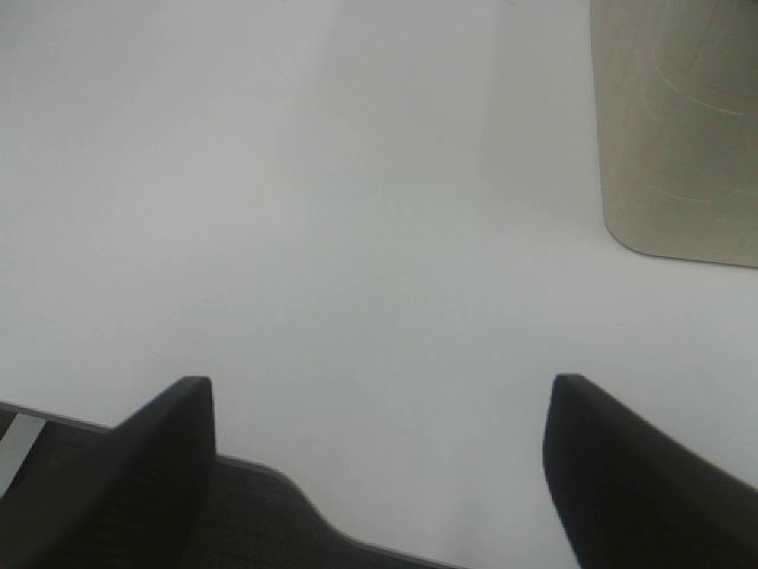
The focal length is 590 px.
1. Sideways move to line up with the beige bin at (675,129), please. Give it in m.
0.17 meters right
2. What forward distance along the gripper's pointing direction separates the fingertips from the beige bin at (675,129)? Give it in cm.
22 centimeters
